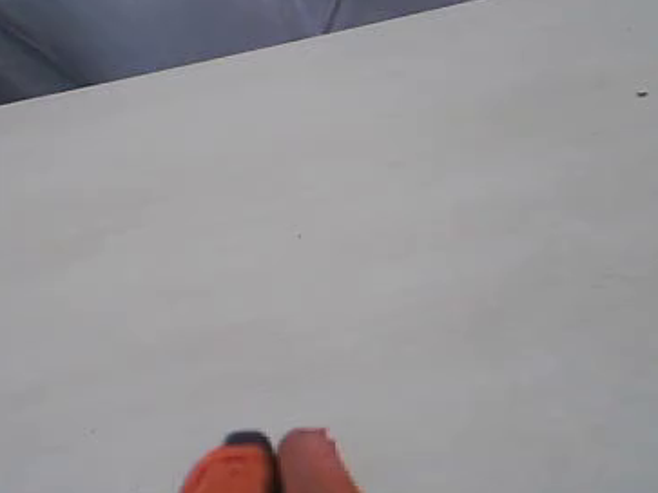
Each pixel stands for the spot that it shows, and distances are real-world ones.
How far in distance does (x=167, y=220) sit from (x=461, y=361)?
7.74 inches

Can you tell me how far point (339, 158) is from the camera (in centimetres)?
52.2

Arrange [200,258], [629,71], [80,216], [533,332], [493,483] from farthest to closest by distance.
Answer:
[629,71]
[80,216]
[200,258]
[533,332]
[493,483]

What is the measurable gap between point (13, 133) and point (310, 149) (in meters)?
0.220

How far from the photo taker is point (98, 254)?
0.474 meters

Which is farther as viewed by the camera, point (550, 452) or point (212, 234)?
point (212, 234)

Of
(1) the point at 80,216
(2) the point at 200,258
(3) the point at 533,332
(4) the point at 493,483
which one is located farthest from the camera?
(1) the point at 80,216

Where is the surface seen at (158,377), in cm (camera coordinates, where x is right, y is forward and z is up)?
(-7.5, 38.9, -5.8)

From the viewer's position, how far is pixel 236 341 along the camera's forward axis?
15.80 inches

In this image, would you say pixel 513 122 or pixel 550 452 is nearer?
pixel 550 452

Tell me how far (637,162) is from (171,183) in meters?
0.257

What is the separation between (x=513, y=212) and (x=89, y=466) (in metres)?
0.239

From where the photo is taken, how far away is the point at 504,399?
35.3 cm

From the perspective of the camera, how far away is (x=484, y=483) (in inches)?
12.71

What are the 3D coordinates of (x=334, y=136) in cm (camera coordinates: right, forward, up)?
(0.3, 54.5, 6.7)

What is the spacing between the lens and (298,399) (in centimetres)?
36.7

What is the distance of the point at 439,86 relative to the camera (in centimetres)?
57.9

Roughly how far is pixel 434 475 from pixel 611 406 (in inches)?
2.89

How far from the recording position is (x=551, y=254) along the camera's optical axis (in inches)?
16.67

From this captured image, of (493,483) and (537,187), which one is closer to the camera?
(493,483)

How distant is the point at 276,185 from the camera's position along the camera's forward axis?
507 millimetres

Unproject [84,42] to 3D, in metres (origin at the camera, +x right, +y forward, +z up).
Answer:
(-0.220, 0.793, 0.183)

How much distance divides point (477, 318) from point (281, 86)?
0.917 ft
